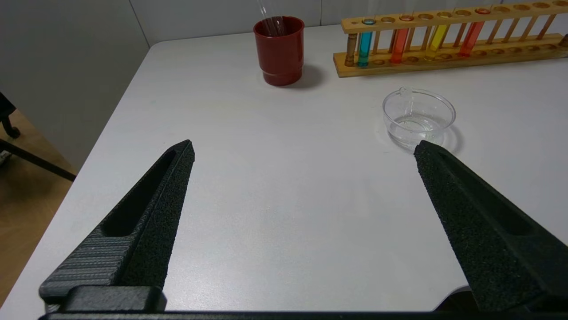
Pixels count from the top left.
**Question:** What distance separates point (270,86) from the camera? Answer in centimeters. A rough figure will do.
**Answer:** Close to 49 centimeters.

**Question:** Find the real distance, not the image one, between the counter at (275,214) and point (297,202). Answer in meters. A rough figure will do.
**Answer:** approx 0.03 meters

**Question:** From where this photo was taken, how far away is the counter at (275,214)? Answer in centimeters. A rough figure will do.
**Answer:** Approximately 33 centimeters.

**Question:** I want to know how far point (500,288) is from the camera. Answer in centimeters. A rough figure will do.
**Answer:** Depth: 7 centimeters.

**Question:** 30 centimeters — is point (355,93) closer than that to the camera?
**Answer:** No

